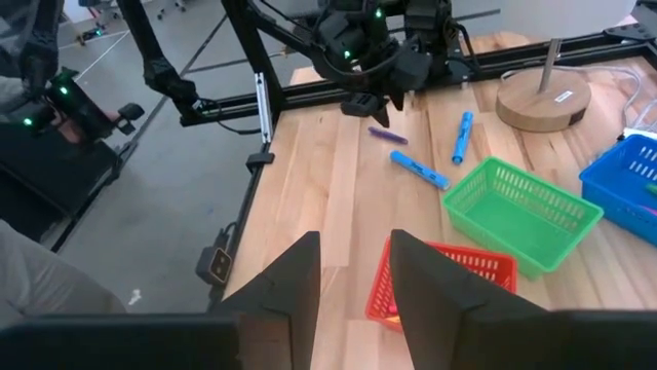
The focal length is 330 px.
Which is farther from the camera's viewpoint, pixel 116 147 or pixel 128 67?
pixel 128 67

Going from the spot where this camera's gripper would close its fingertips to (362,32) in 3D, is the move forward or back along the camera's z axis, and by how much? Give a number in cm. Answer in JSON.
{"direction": "forward", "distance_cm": 34.5}

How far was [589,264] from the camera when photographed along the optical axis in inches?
15.96

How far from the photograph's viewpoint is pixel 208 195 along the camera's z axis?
192.7cm

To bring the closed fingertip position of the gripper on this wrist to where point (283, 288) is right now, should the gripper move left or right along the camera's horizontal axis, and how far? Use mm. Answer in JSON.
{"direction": "left", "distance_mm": 19}

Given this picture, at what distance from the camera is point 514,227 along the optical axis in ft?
1.508

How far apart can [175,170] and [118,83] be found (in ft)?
6.004

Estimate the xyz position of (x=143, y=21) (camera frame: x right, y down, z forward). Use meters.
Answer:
(-0.382, -0.348, 0.690)

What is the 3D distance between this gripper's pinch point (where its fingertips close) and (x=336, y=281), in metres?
0.389

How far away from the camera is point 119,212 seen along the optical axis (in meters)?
2.046

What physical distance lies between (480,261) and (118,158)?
2574 mm

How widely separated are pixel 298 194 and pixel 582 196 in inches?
16.94

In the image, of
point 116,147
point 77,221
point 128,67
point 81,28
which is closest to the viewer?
point 77,221

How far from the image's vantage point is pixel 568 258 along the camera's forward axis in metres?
0.416

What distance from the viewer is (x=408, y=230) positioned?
50.3 centimetres

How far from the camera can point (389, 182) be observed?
1.876 feet

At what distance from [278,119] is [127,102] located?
111.35 inches

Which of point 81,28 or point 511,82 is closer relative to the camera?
point 511,82

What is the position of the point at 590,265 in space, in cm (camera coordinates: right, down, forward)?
(32.7, 9.7, 40.4)

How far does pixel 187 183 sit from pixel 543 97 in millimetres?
1936

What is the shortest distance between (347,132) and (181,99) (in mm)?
423

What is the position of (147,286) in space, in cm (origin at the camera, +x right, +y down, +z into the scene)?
(-87.3, 48.6, 161.8)

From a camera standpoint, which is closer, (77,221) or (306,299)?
(306,299)

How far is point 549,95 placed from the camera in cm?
56.2

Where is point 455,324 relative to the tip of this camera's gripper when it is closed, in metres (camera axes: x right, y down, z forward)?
(0.015, 0.008, -0.045)

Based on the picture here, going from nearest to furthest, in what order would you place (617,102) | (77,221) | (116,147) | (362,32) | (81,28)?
(362,32), (617,102), (77,221), (116,147), (81,28)

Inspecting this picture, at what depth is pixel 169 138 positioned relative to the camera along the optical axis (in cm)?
246.2
